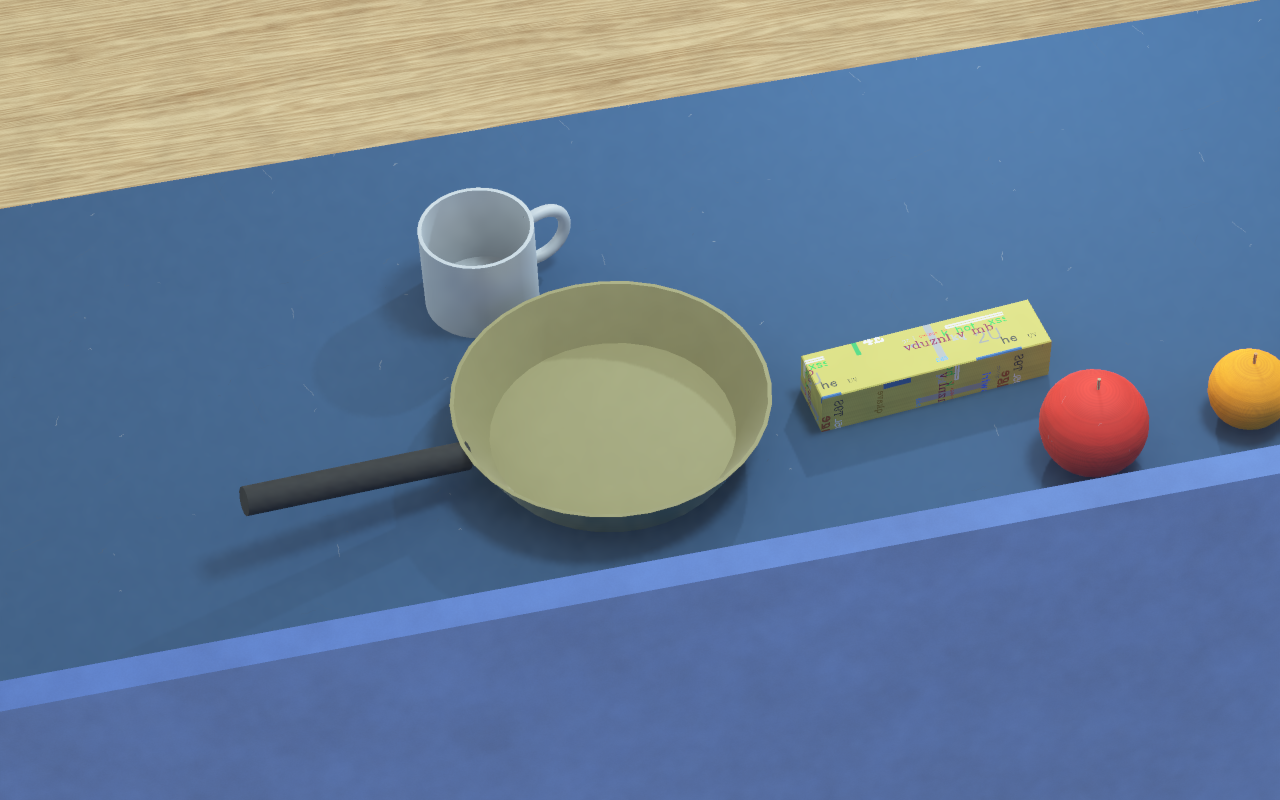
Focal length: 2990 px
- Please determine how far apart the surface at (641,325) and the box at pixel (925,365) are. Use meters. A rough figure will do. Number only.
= 0.2
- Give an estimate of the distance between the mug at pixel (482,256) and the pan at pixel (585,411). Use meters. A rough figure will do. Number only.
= 0.2
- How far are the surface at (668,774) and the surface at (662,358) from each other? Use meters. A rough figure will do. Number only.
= 0.6
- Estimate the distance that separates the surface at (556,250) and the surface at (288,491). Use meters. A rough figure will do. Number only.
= 0.3
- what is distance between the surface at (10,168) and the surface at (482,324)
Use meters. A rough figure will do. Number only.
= 1.3
